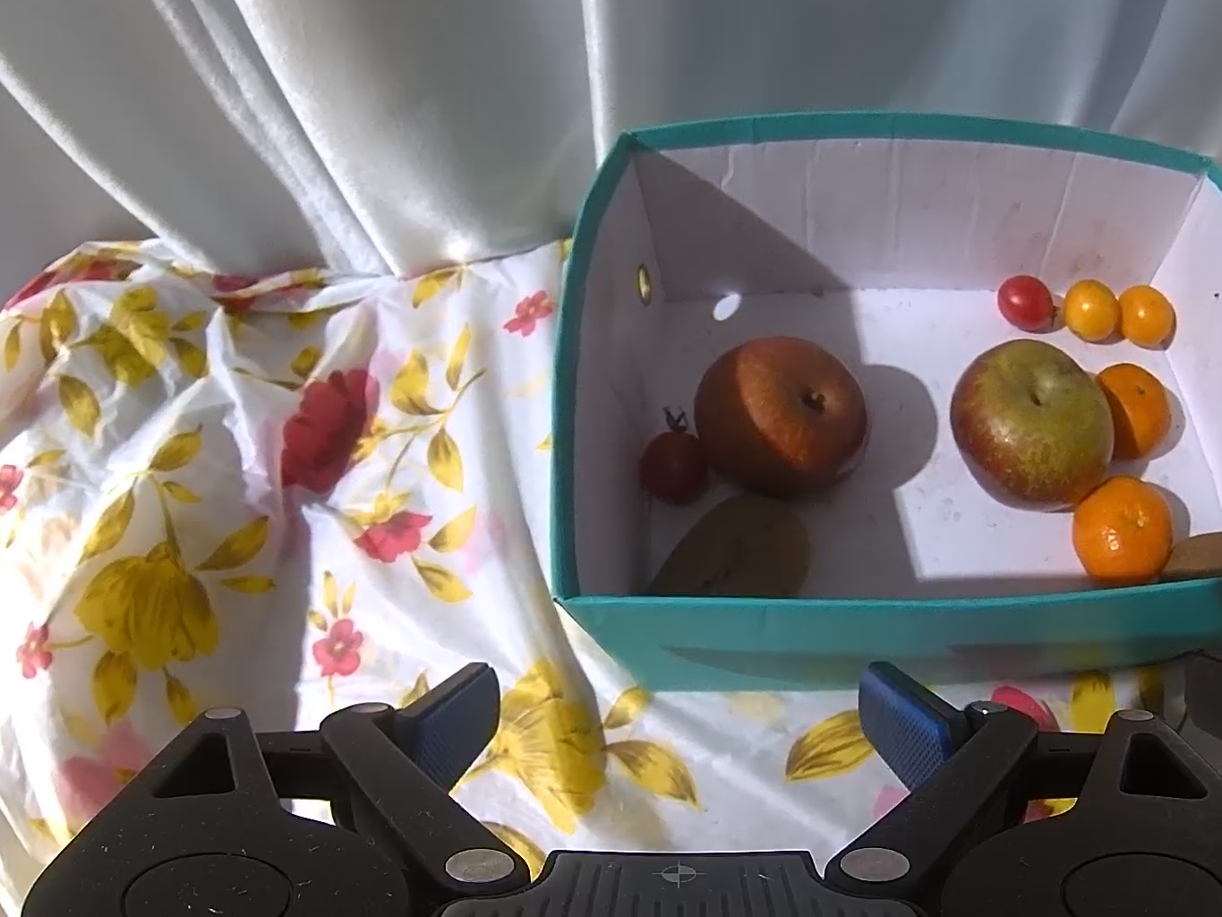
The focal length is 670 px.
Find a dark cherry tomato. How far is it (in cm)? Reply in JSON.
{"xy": [671, 466], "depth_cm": 26.9}
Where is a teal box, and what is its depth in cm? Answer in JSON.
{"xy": [870, 235], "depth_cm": 29.2}
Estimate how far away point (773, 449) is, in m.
0.237
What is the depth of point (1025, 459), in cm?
22.0
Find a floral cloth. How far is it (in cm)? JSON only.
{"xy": [278, 494], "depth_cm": 30.5}
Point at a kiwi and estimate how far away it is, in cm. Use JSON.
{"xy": [746, 546], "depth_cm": 23.5}
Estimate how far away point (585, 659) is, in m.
0.264
